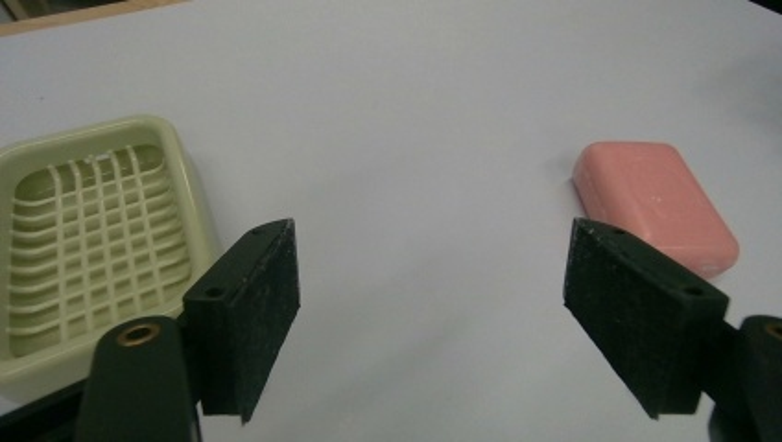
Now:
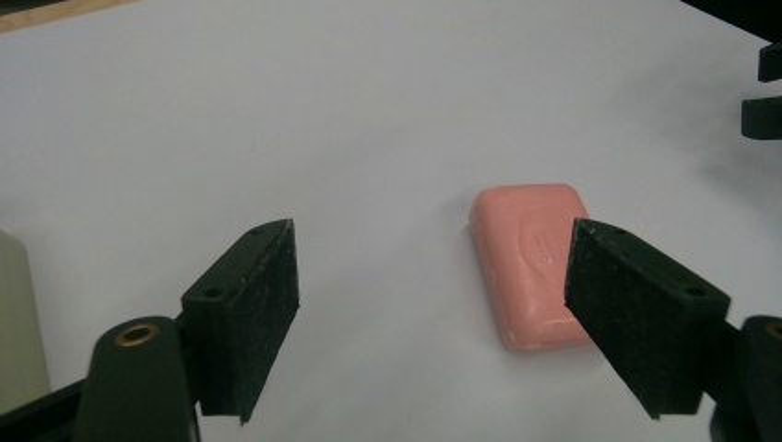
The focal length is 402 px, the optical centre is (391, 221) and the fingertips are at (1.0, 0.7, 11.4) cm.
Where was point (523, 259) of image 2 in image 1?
[634, 197]
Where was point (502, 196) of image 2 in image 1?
[610, 148]
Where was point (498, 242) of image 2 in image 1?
[609, 183]
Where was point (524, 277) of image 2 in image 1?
[637, 210]
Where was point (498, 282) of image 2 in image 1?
[610, 217]
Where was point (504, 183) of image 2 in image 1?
[610, 139]
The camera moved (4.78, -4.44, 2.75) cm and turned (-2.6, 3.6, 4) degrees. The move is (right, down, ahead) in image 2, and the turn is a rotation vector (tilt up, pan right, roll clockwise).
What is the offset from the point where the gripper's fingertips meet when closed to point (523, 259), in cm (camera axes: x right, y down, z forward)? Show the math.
Match in image 1: (634, 197)
Lens distortion: small
Corrected for the turn = (634, 197) rotated by (2.6, -3.6, -4) degrees = (599, 164)
Disparity in y = 164 − 259 = -95 px
Pixels from centre = 164 − 221 = -57 px
Depth = (focal length × move down − pixels from centre × move ahead) / disparity = (402 × (-4.44) − (-57) × 2.75) / (-95) = (-1784.88 − (-156.75)) / (-95) = -1628.13 / (-95) = 17.1 cm
Right of the camera = (x − centre x) × depth / focal length = (523 − 391) × 17.1 / 402 = 5.6 cm
Down from the camera = (y − centre y) × depth / focal length = (259 − 221) × 17.1 / 402 = 1.6 cm
From the fingertips = (right, down, depth) − fingertips = (5.6, 1.6, 17.1) − (1.0, 0.7, 11.4) = (4.6, 0.9, 5.7) cm
Between the fingers? no
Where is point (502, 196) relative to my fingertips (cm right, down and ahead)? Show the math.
Match in image 1: (610, 148)
Lens distortion: small
Corrected for the turn = (610, 148) rotated by (2.6, -3.6, -4) degrees = (574, 118)
Disparity in y = 118 − 196 = -78 px
Pixels from centre = 118 − 221 = -103 px
Depth = (focal length × move down − pixels from centre × move ahead) / disparity = (402 × (-4.44) − (-103) × 2.75) / (-78) = (-1784.88 − (-283.25)) / (-78) = -1501.63 / (-78) = 19.3 cm
Right of the camera = (x − centre x) × depth / focal length = (502 − 391) × 19.3 / 402 = 5.3 cm
Down from the camera = (y − centre y) × depth / focal length = (196 − 221) × 19.3 / 402 = -1.2 cm
From the fingertips = (right, down, depth) − fingertips = (5.3, -1.2, 19.3) − (1.0, 0.7, 11.4) = (4.3, -1.9, 7.9) cm
Between the fingers? no
